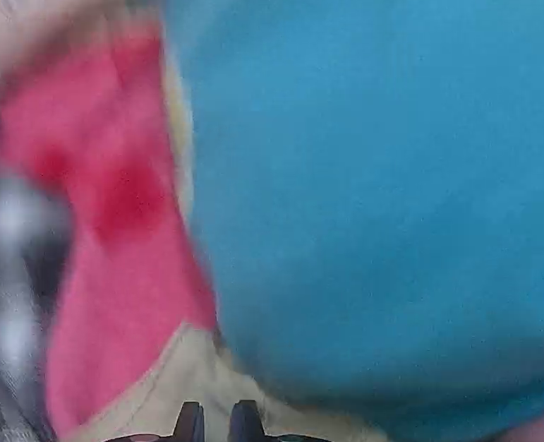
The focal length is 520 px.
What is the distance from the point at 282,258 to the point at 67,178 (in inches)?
6.68

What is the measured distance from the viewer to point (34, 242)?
208 mm

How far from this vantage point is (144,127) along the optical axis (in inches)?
10.59

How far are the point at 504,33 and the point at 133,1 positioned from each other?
33.3cm

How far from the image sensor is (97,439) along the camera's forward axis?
14.5 cm

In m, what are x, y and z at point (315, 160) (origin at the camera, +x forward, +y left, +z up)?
(0.108, -0.009, 0.012)

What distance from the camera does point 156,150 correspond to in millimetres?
255

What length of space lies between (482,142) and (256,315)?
0.222 feet

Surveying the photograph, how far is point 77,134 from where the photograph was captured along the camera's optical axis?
271 mm

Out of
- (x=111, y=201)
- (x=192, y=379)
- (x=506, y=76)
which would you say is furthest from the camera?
(x=111, y=201)

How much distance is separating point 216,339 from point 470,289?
0.109 m

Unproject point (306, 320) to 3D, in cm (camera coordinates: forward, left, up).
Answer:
(11.1, -0.7, -2.1)

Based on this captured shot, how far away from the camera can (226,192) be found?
0.434 feet

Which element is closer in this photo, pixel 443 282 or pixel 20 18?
pixel 443 282

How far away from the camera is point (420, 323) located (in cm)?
9.0

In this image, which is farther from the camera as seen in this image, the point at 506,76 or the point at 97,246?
the point at 97,246

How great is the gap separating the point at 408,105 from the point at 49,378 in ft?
0.479

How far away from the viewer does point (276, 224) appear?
0.382 feet

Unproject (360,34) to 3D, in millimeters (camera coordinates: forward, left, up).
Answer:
(102, -18, 38)

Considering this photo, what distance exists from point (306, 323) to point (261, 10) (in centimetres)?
7.8

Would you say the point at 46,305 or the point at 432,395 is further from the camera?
the point at 46,305

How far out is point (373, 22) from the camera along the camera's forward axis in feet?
0.328

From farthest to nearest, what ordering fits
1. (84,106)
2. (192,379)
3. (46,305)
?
(84,106), (46,305), (192,379)
